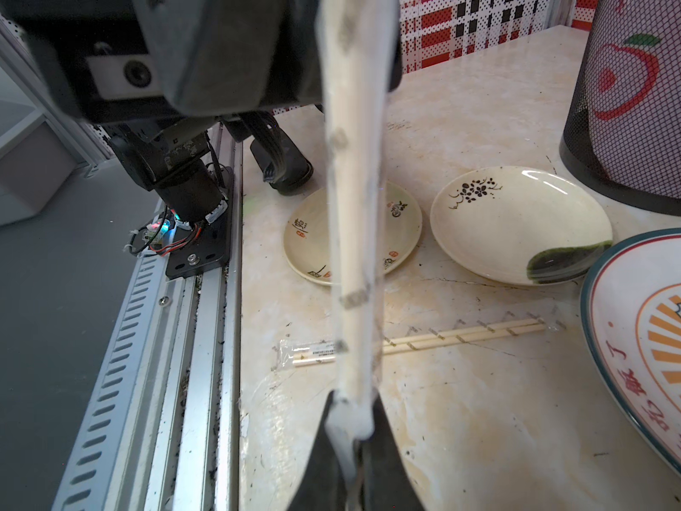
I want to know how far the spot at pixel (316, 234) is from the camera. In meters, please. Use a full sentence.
The distance between the lens and the spot at pixel (316, 234) is 0.329m.
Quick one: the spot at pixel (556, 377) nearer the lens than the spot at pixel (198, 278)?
yes
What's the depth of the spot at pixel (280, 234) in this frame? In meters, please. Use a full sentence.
The camera sees the spot at pixel (280, 234) at a depth of 0.345m.
